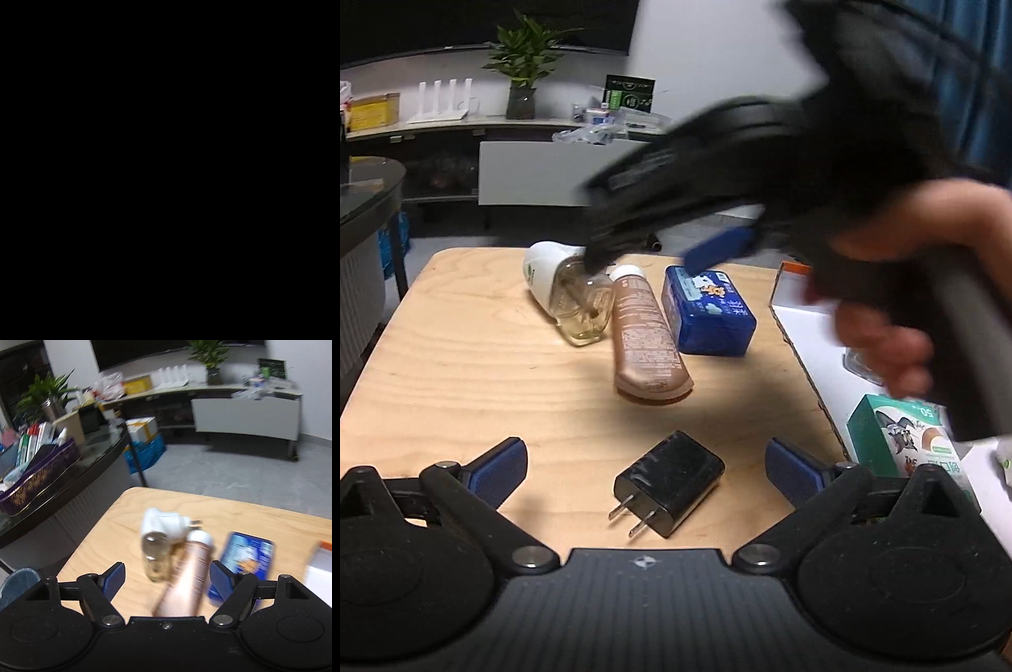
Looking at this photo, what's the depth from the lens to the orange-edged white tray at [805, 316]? 364 millimeters, roughly.
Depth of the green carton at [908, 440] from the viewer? Around 203 millimeters.
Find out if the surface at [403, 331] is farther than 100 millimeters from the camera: yes
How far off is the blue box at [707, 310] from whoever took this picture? That's 272 millimeters.
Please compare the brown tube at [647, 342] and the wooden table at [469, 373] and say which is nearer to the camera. the wooden table
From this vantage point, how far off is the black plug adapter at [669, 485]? The depth is 163 millimeters.
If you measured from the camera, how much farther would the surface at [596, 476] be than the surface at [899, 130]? 96 millimeters, approximately.
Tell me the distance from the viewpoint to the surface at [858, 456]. 223 millimeters, roughly.
